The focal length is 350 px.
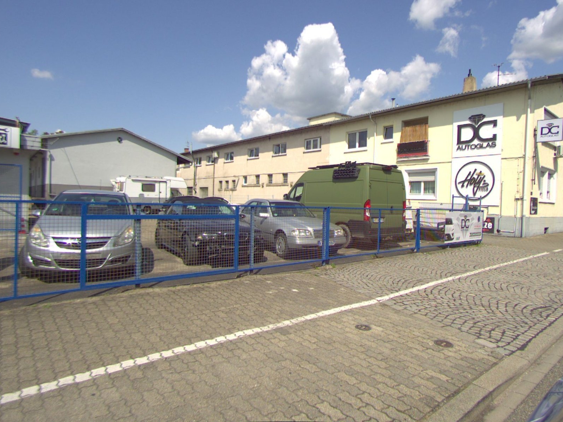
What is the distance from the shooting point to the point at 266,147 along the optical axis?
32.8m

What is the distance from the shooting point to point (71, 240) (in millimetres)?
4569

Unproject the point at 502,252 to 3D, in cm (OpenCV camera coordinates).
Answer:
(689, 125, 1074)

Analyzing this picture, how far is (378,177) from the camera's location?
10334 mm

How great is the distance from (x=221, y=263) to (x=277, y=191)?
2402 centimetres

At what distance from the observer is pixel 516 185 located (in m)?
16.9

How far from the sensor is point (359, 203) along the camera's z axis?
10.3 m

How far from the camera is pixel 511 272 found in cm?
758

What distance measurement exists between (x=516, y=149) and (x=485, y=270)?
40.4ft

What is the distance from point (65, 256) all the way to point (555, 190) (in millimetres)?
23287

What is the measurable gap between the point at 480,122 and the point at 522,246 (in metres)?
8.24

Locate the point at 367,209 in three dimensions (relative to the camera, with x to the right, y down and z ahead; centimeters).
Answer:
(251, -3, 1009)

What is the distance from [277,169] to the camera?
3150 cm

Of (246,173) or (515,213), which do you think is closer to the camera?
(515,213)

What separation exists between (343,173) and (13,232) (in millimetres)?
8473

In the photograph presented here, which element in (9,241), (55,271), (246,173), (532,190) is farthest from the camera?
(246,173)

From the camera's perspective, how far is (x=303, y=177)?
12429 millimetres

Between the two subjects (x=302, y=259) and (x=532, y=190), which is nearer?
(x=302, y=259)

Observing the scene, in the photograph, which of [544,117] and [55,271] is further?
[544,117]

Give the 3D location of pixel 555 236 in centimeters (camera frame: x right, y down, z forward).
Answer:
(1306, 118, 1636)

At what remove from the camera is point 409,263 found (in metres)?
8.19

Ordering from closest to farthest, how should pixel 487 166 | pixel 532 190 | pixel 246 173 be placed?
1. pixel 532 190
2. pixel 487 166
3. pixel 246 173

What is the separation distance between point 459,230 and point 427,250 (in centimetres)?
203
